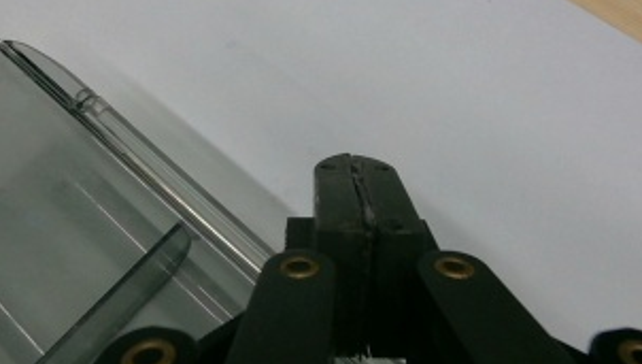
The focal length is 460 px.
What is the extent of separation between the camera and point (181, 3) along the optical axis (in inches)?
6.88

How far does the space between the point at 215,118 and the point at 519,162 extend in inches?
4.16

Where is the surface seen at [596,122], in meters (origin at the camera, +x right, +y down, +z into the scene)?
(0.100, -0.022, 0.169)

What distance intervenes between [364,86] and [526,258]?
7.9 centimetres

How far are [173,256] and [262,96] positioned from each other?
0.062 metres

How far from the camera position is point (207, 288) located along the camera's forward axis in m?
0.136

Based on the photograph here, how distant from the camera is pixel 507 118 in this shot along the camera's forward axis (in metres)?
0.167

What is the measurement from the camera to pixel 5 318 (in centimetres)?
12.8

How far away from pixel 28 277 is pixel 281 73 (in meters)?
0.103

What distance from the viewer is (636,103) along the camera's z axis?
0.568ft

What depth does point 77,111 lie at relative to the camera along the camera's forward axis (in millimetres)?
154

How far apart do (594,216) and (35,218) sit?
17.9 cm

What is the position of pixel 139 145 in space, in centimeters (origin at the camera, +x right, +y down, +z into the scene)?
(-6.0, -1.2, 15.1)

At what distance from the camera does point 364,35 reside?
17.5 centimetres

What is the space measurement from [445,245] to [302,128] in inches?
2.38

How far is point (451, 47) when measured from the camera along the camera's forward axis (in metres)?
0.176

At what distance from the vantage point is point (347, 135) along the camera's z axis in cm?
15.9

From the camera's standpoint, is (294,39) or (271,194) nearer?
(271,194)

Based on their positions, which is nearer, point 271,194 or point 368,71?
point 271,194

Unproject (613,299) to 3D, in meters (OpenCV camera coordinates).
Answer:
(0.090, 0.036, 0.145)

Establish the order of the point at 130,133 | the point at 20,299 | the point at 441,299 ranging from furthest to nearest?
the point at 130,133 > the point at 20,299 > the point at 441,299

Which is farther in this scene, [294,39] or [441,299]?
[294,39]

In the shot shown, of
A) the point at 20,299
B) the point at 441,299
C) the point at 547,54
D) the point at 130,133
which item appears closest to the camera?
the point at 441,299
